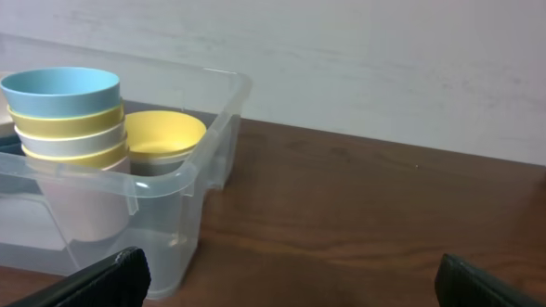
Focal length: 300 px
The yellow cup at (77, 126) sits 8.1 inches from the gripper's fingertips.
